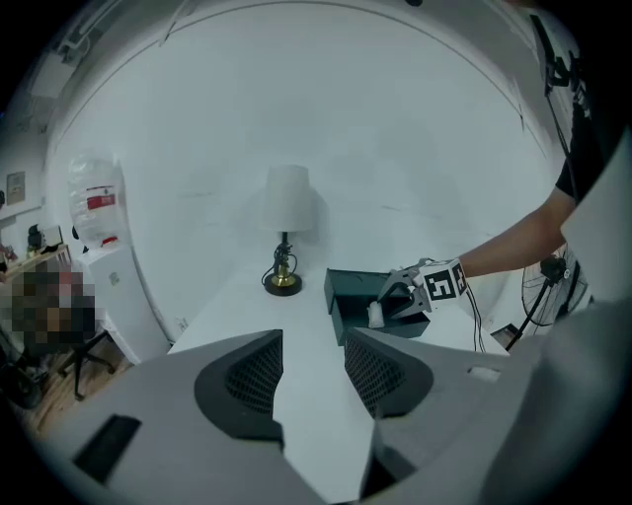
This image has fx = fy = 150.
Subtracting the depth of the surface at column 333, row 279 from that of the surface at column 340, row 234 gives 0.097 m.
Seen from the camera, the surface at column 385, row 132 lies at a depth of 0.441 m.
Relative to the camera, the surface at column 233, row 282 sits at a depth of 0.493 m.
